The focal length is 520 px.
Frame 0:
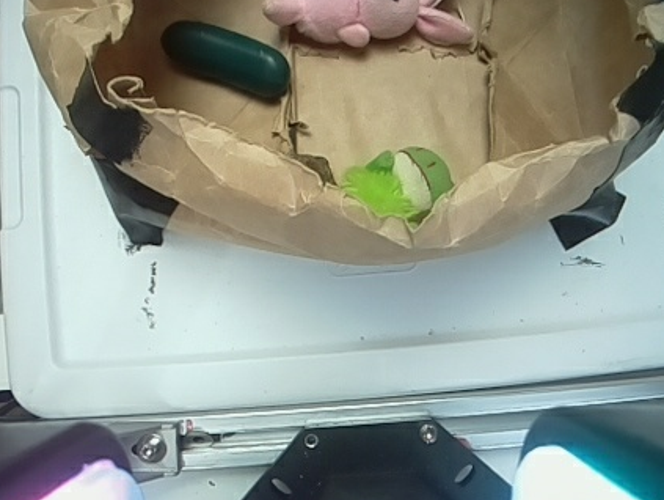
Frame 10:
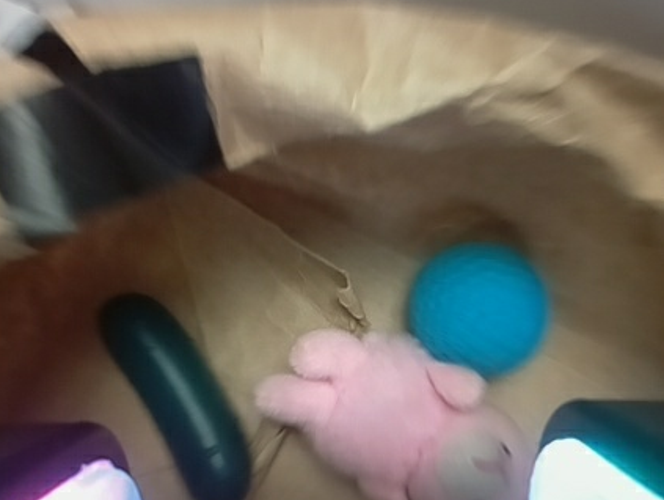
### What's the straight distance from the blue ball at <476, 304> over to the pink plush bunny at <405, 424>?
38 mm

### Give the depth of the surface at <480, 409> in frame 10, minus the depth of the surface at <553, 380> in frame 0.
-136 mm

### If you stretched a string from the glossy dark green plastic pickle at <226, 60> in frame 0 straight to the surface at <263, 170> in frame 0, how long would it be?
137 mm

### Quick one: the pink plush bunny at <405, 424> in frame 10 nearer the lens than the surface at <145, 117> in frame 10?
No

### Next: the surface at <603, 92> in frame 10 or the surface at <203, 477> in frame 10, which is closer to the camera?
The surface at <603, 92> in frame 10

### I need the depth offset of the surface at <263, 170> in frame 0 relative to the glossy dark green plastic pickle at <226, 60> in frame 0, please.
-110 mm

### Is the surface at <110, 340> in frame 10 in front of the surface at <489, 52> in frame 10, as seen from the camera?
No

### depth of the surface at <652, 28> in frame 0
175 mm

